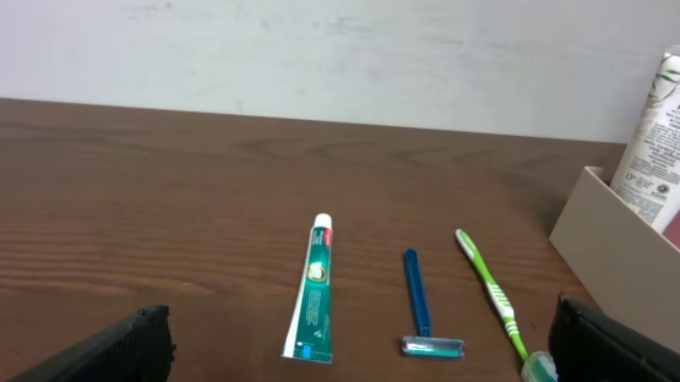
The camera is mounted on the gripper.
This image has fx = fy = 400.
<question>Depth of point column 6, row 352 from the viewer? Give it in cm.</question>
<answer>Looks like 25.8 centimetres.</answer>
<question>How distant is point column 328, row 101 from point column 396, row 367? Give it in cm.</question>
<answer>Straight line: 41.4 centimetres.</answer>
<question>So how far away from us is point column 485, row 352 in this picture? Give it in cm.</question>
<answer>29.2 centimetres, roughly.</answer>
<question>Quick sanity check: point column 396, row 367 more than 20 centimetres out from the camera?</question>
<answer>Yep.</answer>
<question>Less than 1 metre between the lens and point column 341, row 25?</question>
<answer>Yep.</answer>
